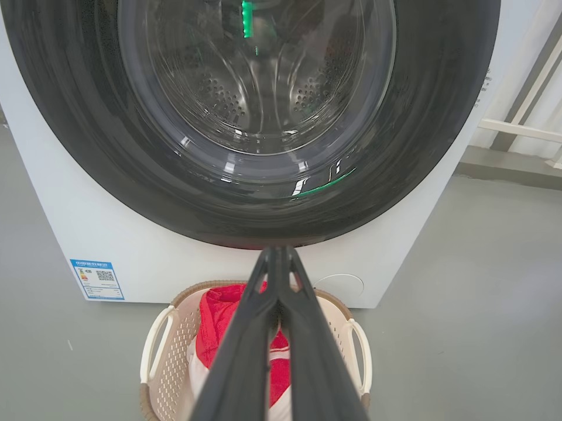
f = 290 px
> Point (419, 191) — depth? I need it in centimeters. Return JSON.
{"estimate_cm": 41.7}
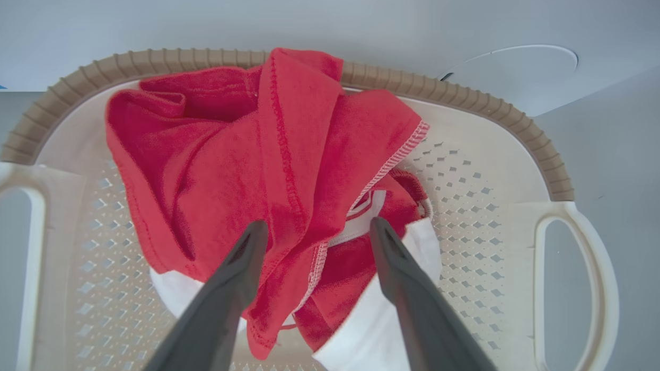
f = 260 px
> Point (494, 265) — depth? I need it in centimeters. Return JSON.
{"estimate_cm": 17.7}
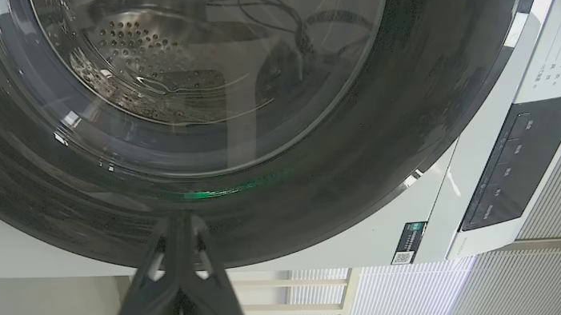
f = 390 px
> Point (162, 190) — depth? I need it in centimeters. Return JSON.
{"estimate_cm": 38.1}
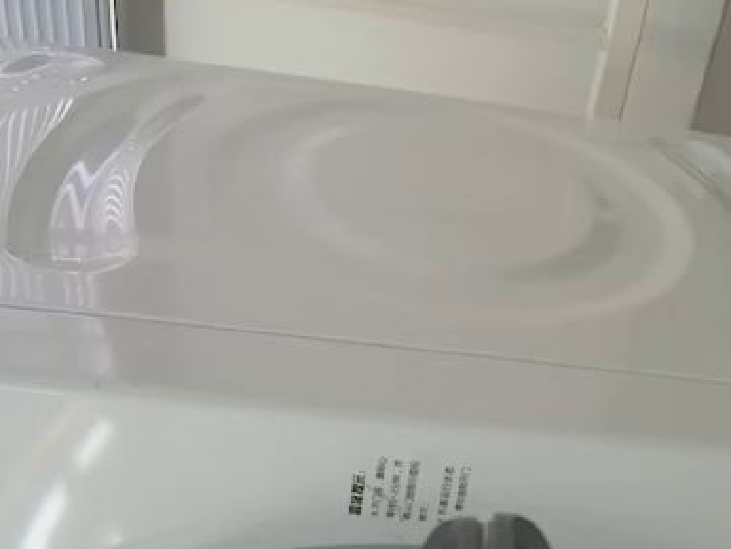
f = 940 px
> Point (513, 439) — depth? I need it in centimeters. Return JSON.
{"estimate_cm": 35.3}
